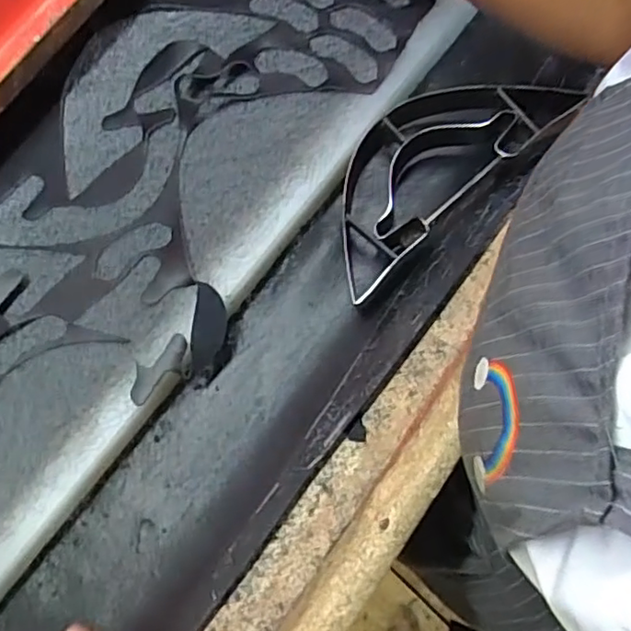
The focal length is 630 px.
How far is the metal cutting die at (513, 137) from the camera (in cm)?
55.8
